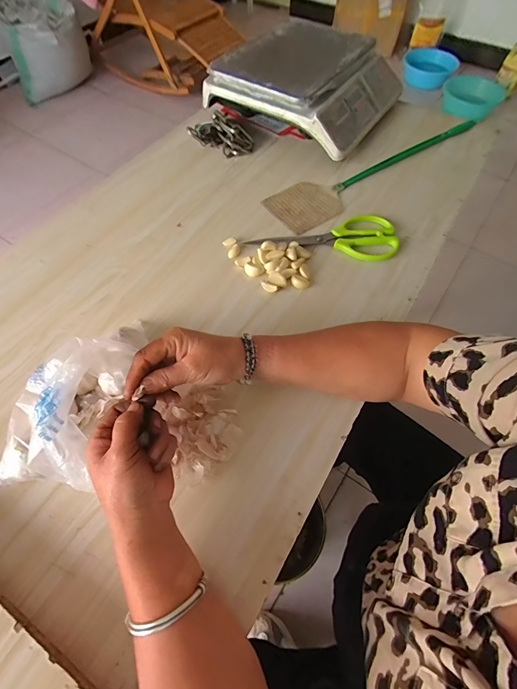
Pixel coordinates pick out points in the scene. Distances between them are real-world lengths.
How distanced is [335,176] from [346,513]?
2.896ft

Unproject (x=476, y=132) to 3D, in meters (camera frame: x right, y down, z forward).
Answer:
(0.458, -0.443, 0.715)

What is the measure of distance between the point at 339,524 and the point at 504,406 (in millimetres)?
835

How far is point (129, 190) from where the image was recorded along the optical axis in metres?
0.634

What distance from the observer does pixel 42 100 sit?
201.6 cm

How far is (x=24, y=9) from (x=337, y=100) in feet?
7.347

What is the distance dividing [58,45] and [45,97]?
10.87 inches

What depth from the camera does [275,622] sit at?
0.842m

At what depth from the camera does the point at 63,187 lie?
1.642 metres

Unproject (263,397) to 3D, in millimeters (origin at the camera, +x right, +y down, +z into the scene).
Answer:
(6, 67, 426)

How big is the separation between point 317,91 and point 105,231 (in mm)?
450

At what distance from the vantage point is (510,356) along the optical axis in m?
0.286

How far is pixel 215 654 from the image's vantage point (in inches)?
10.38

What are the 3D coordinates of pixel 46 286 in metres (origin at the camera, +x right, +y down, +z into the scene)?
(-0.323, -0.088, 0.521)

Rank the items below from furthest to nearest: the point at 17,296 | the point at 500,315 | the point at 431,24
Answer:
the point at 431,24 → the point at 500,315 → the point at 17,296

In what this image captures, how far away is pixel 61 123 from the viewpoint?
191.8 centimetres

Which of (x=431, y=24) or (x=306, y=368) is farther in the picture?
(x=431, y=24)

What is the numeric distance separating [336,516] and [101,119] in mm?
2240

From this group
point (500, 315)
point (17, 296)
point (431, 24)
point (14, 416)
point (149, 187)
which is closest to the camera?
point (14, 416)

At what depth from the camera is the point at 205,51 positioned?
194.4cm

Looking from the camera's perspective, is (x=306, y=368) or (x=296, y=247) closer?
(x=306, y=368)

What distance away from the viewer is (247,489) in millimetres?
376

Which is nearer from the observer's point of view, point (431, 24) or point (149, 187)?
point (149, 187)
